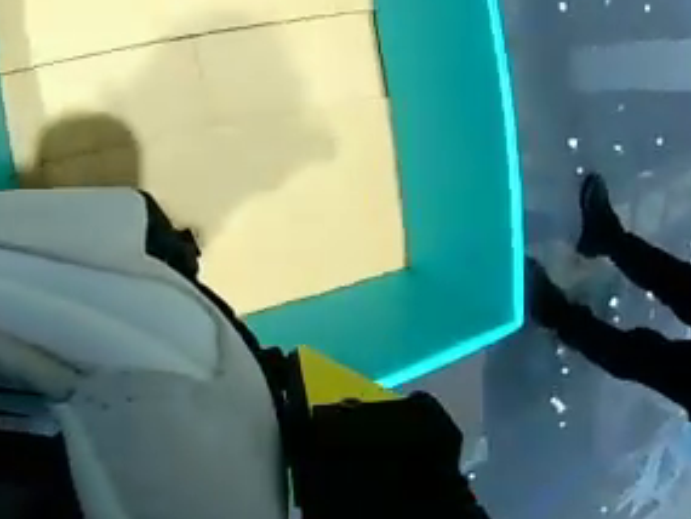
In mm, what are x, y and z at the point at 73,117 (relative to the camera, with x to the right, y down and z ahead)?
(-181, -91, 299)

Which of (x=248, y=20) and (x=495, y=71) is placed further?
(x=248, y=20)

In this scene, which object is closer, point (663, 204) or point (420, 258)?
point (420, 258)

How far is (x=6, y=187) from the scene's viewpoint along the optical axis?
26.2 cm

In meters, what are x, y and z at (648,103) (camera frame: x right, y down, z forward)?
(0.398, -0.176, 0.557)

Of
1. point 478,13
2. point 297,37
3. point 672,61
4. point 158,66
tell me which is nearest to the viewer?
point 478,13

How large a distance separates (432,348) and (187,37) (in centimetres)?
26.2

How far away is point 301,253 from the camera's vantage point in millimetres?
394

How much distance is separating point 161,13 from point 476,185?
0.241 m

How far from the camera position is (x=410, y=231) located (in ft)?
1.366

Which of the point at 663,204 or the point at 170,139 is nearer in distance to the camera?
the point at 170,139

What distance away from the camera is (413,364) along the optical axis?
0.298 meters

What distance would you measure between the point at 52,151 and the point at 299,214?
18.6 centimetres

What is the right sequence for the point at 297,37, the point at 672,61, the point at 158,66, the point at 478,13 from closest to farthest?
1. the point at 478,13
2. the point at 158,66
3. the point at 297,37
4. the point at 672,61

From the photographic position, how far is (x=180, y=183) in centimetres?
34.2

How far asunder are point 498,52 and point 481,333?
16.9 centimetres

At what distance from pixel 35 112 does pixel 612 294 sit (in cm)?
66.6

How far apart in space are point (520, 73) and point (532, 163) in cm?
8.9

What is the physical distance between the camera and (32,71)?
27.8 cm

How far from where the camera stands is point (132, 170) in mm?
326

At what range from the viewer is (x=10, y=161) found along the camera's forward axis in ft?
0.922

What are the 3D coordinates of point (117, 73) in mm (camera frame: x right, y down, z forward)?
(-152, -122, 304)

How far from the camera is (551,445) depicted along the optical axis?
0.689 metres
